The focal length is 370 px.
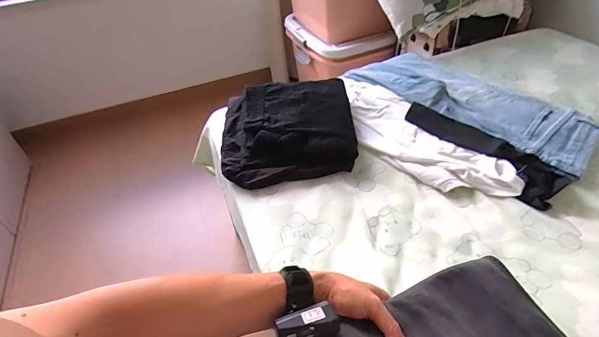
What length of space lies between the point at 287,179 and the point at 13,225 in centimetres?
130.9

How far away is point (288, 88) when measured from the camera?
0.889 m

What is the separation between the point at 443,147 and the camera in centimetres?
80.5

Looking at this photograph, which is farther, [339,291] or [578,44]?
[578,44]

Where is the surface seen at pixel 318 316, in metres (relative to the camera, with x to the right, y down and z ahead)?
(0.022, 0.166, 0.409)

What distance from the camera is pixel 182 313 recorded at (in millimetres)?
356

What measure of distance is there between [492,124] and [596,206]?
255 mm

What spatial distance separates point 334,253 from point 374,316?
20.4 cm

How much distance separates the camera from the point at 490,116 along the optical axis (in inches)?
33.82

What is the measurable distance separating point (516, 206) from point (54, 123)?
198.5cm

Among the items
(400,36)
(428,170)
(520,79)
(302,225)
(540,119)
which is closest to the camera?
(302,225)

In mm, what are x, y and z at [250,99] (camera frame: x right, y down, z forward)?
(-118, -168, 889)

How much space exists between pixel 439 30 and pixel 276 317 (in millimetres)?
1188

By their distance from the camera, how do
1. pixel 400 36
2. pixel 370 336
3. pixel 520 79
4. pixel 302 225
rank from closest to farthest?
pixel 370 336, pixel 302 225, pixel 520 79, pixel 400 36

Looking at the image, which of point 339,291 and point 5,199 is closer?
point 339,291

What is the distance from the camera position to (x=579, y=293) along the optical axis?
0.560 m

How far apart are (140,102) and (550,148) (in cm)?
173.9

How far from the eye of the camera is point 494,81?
1.019 meters

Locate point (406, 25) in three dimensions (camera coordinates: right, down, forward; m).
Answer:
(0.333, -0.446, 1.148)

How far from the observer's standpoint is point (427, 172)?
2.476 ft

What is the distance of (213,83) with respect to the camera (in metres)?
2.097

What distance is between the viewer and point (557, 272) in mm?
591

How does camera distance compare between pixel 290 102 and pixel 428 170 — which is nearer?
pixel 428 170
